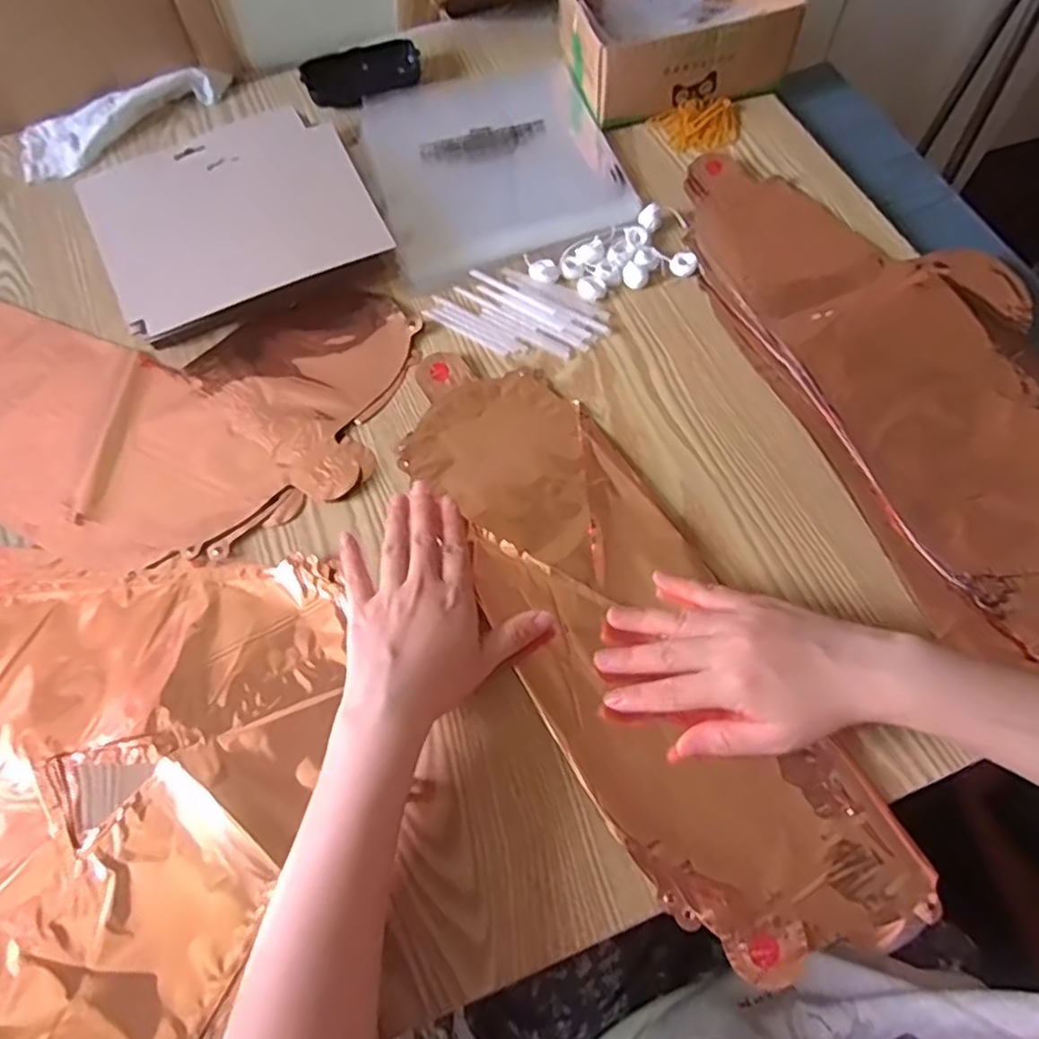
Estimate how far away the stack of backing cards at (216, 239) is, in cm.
54.7
